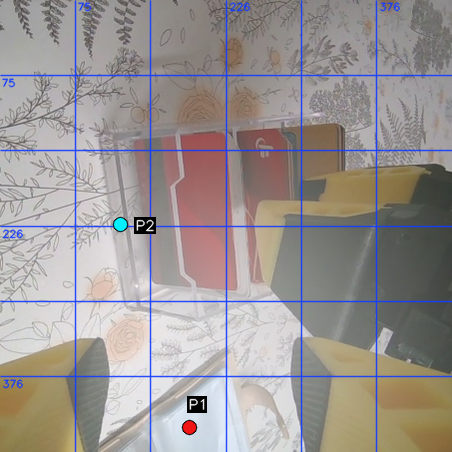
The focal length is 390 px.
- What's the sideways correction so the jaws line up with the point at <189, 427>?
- left: 0.4 centimetres
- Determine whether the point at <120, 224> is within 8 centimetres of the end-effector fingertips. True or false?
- false
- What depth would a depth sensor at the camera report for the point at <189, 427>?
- 27.1 centimetres
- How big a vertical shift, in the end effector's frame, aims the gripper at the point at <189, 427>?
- down: 18.2 centimetres
